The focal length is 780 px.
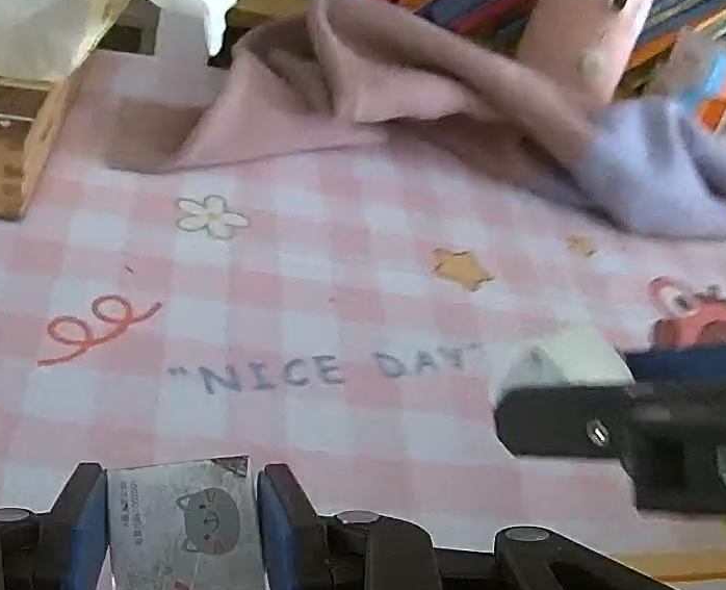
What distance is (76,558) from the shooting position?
0.313ft

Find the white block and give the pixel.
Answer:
[568,358]

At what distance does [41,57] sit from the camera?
35.2 cm

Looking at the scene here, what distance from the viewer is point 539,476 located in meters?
0.341

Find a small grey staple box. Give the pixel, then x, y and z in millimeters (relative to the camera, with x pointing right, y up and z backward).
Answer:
(193, 556), at (-26, -42, -117)

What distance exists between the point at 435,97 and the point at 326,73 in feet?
0.248

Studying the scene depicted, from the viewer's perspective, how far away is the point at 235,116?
431 millimetres

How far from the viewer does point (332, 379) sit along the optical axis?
0.345 meters

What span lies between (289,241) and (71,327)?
133 millimetres

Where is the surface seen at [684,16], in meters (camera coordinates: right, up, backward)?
(0.299, 0.242, -0.626)

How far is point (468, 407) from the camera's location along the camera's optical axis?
0.359 m

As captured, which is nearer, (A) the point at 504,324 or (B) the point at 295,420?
(B) the point at 295,420

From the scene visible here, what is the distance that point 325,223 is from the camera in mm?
433

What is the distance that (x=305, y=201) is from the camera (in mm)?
441

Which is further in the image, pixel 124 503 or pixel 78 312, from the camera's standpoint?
pixel 78 312

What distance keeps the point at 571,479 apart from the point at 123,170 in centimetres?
28.4

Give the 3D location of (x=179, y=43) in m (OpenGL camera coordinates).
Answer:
(-0.126, 0.180, -0.523)

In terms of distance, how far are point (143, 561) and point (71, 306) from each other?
234mm

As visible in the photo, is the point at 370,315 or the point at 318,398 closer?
the point at 318,398
